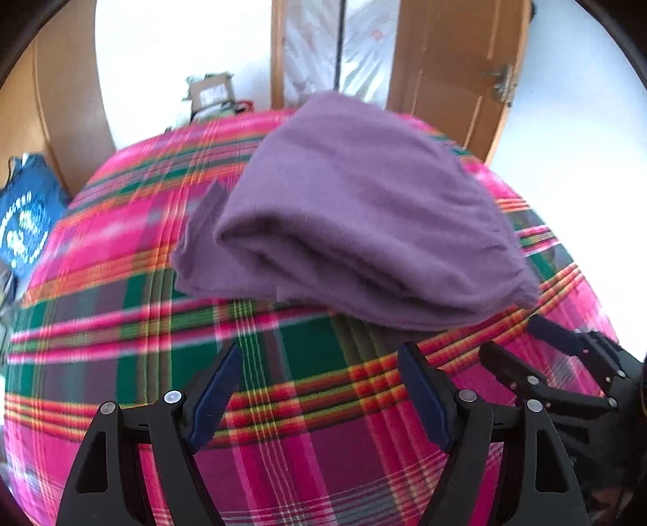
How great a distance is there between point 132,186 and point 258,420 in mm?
343

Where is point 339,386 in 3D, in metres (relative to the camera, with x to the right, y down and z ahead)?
(0.009, 0.070, 0.131)

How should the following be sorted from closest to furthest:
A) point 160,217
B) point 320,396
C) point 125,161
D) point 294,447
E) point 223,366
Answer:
point 223,366 → point 294,447 → point 320,396 → point 160,217 → point 125,161

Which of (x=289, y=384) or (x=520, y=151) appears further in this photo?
(x=520, y=151)

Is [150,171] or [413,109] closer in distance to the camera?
[150,171]

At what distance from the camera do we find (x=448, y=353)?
14.6 centimetres

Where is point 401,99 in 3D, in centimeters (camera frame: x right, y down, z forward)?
(49.9, -106.0, 131.1)

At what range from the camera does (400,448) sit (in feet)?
0.347

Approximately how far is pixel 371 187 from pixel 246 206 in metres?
0.084

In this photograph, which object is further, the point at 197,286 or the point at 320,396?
the point at 197,286

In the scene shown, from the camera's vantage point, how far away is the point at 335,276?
14.8cm

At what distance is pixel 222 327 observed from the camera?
5.95 inches

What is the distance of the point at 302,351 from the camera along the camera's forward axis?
5.70 inches

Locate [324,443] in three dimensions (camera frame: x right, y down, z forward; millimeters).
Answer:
(1, 96, 108)

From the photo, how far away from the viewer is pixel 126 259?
182 mm

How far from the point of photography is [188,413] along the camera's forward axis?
5.9 centimetres

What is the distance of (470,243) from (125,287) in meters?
0.277

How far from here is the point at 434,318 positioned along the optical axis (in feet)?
0.486

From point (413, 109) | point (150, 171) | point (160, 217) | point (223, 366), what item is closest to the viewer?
point (223, 366)

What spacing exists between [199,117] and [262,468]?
123.6 centimetres

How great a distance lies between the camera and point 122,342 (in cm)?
13.2

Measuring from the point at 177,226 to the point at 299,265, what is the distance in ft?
0.490

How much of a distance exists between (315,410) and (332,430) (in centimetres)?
1.5
